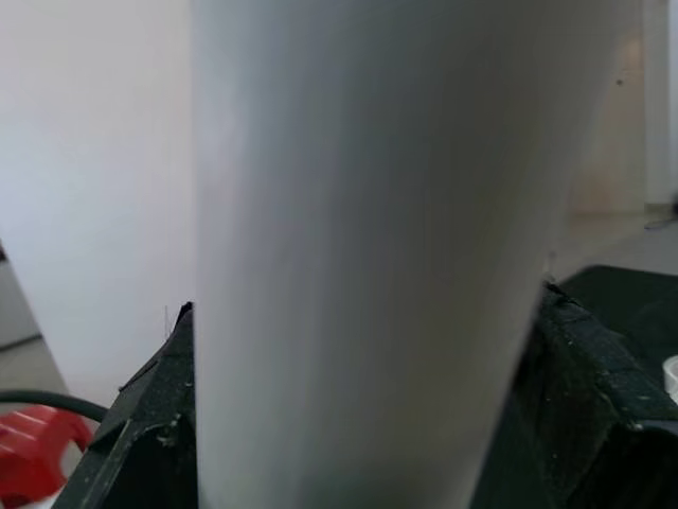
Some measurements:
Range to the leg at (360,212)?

About 2.0 in.

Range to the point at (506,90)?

About 1.9 in.

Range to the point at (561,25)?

About 1.9 in.

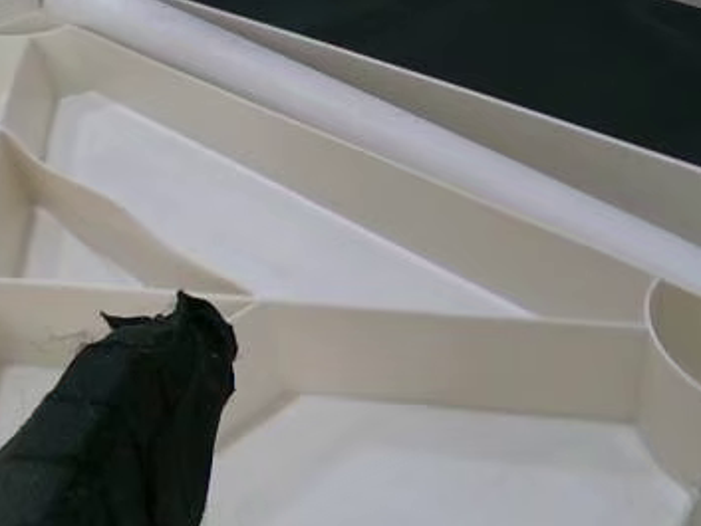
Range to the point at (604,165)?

About 9.8 in.

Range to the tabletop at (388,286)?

About 9.6 in.

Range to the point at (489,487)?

About 7.4 in.

